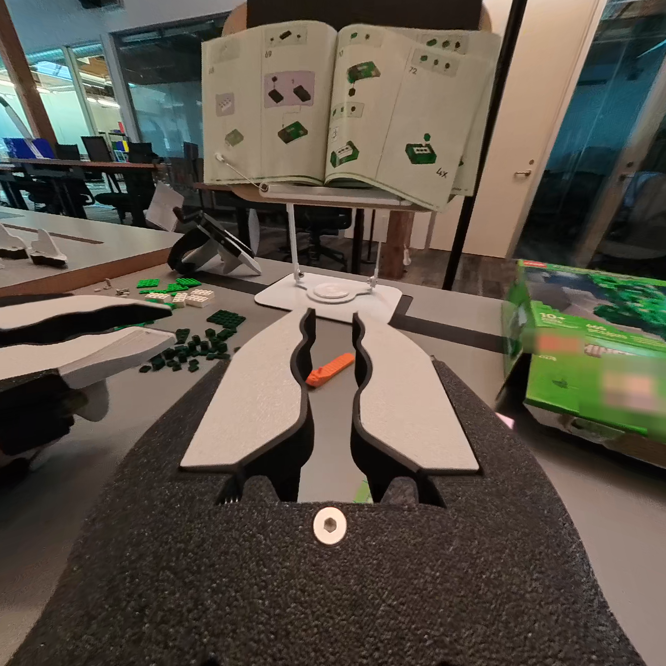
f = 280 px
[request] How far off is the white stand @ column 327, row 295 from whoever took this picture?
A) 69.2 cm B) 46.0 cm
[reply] B)
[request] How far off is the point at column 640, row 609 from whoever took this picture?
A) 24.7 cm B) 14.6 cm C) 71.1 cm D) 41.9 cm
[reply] B)
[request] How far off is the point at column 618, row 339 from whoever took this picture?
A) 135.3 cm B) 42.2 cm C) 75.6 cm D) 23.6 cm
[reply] D)
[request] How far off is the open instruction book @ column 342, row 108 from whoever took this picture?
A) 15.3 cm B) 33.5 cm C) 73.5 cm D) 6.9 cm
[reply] B)
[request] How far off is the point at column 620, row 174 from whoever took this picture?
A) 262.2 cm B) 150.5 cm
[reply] A)
